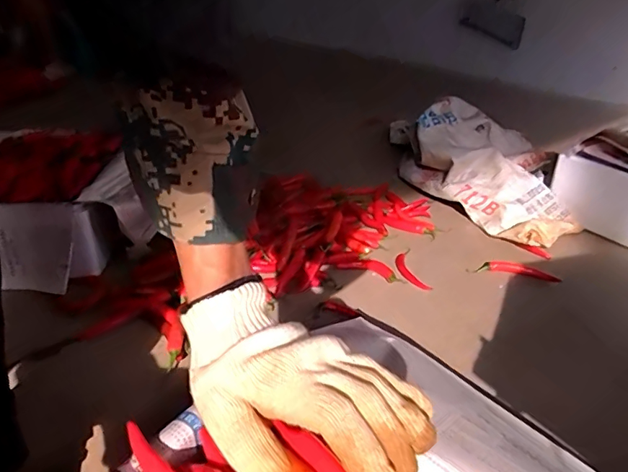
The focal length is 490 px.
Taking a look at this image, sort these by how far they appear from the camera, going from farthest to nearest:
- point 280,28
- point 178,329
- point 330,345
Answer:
point 280,28, point 178,329, point 330,345

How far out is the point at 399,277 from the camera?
903mm

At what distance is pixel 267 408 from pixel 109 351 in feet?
1.617

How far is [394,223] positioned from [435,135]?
11.73 inches

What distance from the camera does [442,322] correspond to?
0.797 metres

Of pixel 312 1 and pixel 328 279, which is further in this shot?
pixel 312 1

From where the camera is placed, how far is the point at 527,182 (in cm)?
103.6

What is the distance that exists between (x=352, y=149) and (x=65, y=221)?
35.98 inches

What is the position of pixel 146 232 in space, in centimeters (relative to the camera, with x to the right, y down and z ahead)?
(-31.8, -0.8, 93.0)

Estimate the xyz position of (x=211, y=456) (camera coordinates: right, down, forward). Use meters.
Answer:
(-0.084, 0.181, 0.405)

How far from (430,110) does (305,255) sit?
24.21 inches

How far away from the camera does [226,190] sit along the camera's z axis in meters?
0.354

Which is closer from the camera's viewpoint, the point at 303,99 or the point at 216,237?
the point at 216,237

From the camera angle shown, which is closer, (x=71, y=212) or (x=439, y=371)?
(x=439, y=371)

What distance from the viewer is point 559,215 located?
3.317 ft

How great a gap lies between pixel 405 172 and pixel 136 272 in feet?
2.506

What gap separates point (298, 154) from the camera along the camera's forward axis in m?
1.622

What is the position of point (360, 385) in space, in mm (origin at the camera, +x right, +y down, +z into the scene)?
(31, 99, 326)

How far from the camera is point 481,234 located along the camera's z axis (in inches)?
42.02

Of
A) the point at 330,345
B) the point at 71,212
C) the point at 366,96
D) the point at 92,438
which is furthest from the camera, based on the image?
the point at 366,96

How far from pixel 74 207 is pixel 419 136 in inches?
31.30

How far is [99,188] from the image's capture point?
88.1 centimetres

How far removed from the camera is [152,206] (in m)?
0.376
